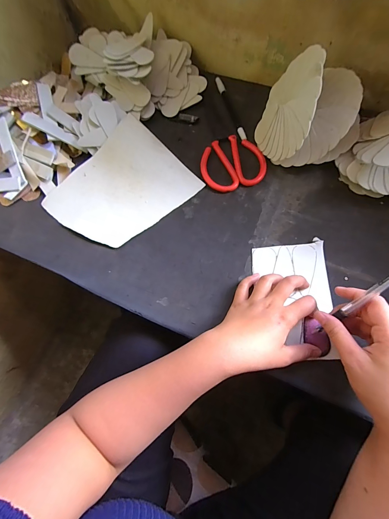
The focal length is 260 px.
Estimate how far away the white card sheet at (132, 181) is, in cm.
38.5
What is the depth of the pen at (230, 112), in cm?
44.9
